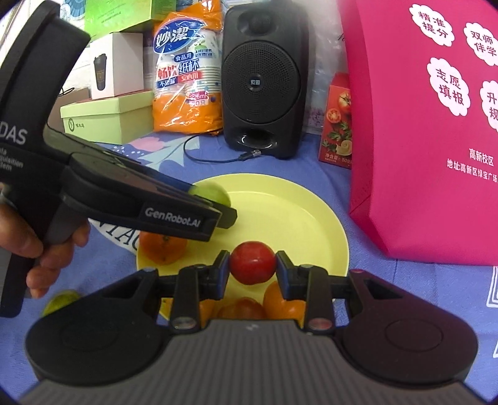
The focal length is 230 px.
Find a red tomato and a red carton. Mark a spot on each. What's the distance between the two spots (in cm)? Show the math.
Red tomato: pixel (253, 262), depth ≈ 12.2 cm
Red carton: pixel (336, 144), depth ≈ 30.2 cm
Offset across the image ≈ 16.2 cm
Depth offset = 30.2 - 12.2 = 18.0 cm
Straight-line distance = √(offset across the image² + depth offset²) = √(16.2² + 18.0²) = 24.2 cm
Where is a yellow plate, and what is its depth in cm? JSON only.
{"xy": [279, 214], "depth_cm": 24.0}
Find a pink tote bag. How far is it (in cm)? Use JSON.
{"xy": [422, 64], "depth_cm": 16.3}
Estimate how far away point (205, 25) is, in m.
0.33
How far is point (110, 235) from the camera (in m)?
0.21
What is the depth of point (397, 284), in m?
0.17
